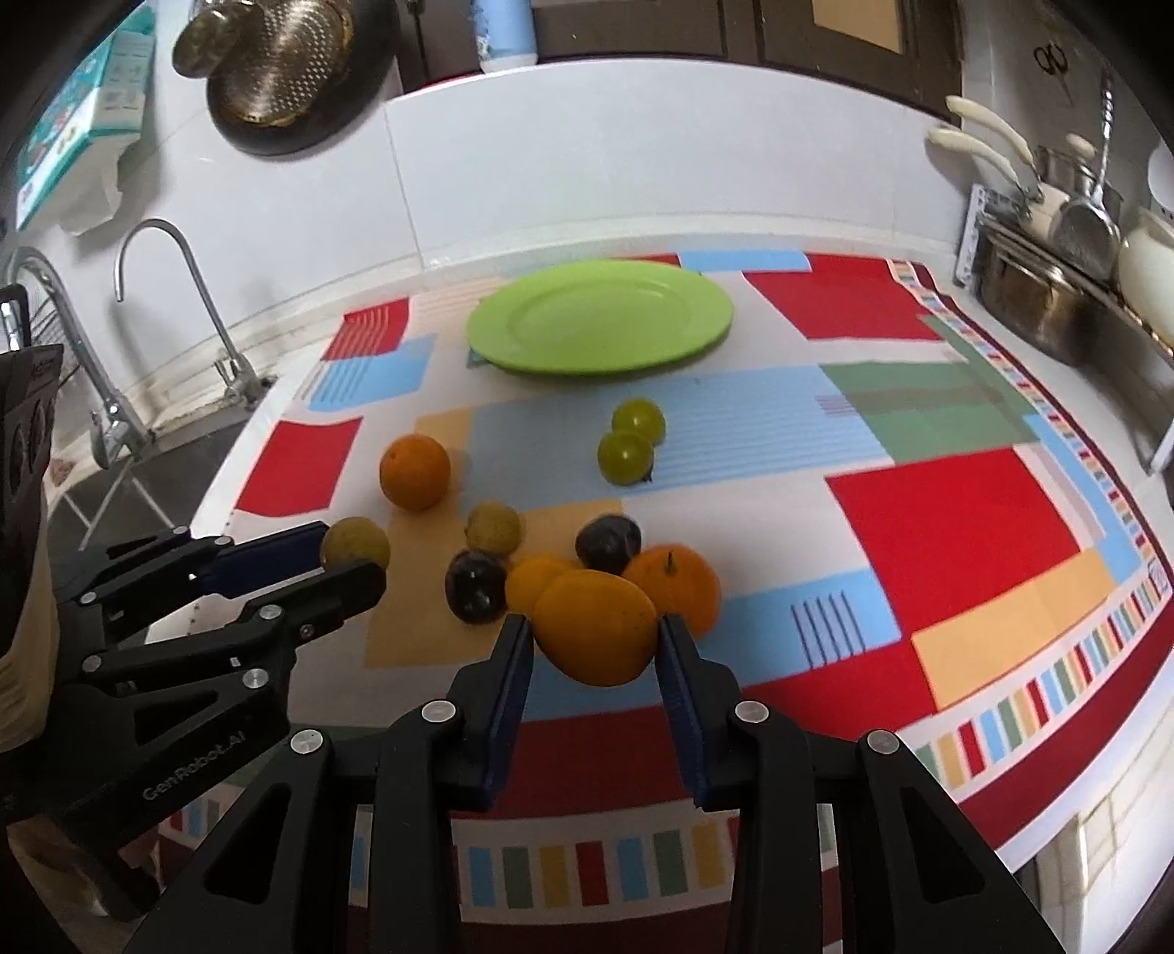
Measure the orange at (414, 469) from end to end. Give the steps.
Physical size ≈ 4.1 cm
Edge pixels: (406, 510), (422, 434)
Size in pixels = √((422 - 406)² + (510 - 434)²) = 78 px
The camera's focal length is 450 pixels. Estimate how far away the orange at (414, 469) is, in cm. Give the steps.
Depth = focal length · physical size / size in pixels = 450 · 4.1 / 78 = 23.7 cm
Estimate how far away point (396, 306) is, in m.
0.422
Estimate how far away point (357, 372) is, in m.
0.356
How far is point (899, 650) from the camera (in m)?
0.155
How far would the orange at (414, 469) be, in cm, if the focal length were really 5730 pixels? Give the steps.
Depth = focal length · physical size / size in pixels = 5730 · 4.1 / 78 = 301.2 cm
